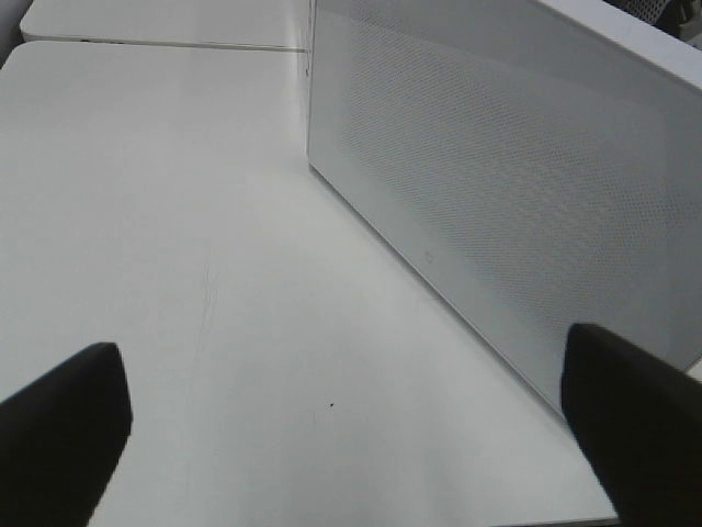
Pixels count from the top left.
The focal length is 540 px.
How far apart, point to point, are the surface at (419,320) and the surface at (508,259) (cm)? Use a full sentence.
In the real scene, the surface at (419,320) and the surface at (508,259) are separated by 10.0 centimetres, point to point.

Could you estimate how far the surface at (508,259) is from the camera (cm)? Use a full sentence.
Relative to the camera, the surface at (508,259) sits at a depth of 34.8 centimetres.

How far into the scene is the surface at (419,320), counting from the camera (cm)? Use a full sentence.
From the lens, the surface at (419,320) is about 42.1 centimetres away.

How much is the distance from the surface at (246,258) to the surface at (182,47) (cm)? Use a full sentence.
Between the surface at (246,258) and the surface at (182,47), the distance is 34.8 centimetres.

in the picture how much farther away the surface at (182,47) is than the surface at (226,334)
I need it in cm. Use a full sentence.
The difference in camera distance, the surface at (182,47) minus the surface at (226,334), is 26.0 centimetres.

